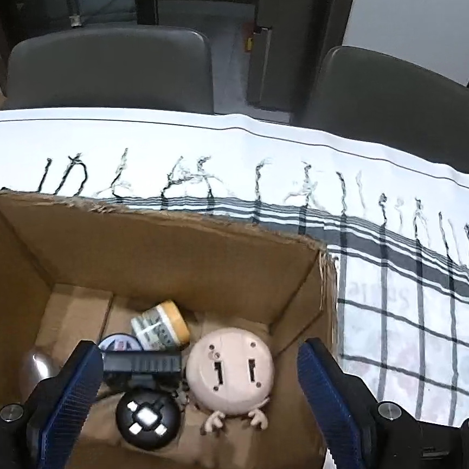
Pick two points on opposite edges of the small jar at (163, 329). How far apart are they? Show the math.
True span ≈ 4.0 cm
Edges: (139, 342), (183, 320)
Span in the image = √((183 − 139)² + (342 − 320)²) = 49 px
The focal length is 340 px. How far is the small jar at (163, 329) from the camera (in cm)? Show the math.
Depth = focal length × true span ÷ span in the image = 340 × 4.0 ÷ 49 = 27.8 cm
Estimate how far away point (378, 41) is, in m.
0.91
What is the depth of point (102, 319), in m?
0.30
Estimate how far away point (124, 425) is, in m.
0.24
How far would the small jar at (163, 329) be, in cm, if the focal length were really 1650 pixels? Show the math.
Depth = focal length × true span ÷ span in the image = 1650 × 4.0 ÷ 49 = 134.7 cm
